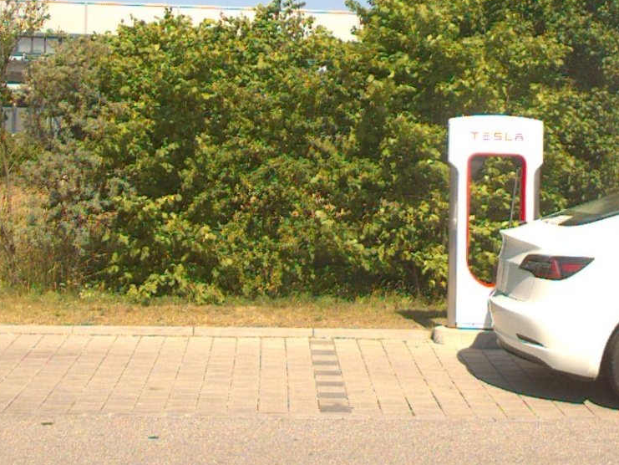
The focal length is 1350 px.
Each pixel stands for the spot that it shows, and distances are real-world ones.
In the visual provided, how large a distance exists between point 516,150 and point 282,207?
10.8 feet

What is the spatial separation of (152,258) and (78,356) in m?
3.64

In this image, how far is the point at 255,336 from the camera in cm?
1135

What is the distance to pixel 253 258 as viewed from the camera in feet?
44.6

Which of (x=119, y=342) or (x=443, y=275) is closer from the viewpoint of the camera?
(x=119, y=342)

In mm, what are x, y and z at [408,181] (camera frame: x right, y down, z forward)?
(1014, -489, 13707)

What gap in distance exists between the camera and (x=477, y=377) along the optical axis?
9.85 meters

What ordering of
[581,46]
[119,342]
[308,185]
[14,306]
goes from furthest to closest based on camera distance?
[581,46], [308,185], [14,306], [119,342]

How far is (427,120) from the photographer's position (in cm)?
1355

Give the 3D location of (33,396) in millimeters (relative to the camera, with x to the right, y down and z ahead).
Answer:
(-1829, 1028, 9102)

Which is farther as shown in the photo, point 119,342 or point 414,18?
point 414,18

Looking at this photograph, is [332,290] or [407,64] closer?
[407,64]

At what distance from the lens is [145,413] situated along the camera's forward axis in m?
8.62

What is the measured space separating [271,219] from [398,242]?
132 centimetres

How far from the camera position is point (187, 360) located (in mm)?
10293

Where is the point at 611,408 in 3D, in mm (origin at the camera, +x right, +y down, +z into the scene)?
(1970, 1090, 8864)

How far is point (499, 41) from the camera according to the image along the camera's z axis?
526 inches

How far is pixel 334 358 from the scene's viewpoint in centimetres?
1047

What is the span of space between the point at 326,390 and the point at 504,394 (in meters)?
1.22

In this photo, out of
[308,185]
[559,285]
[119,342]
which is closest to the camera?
[559,285]

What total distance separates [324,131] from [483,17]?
2940 millimetres

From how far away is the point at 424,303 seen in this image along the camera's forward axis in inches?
528

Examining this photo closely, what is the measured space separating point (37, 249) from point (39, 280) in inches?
20.6
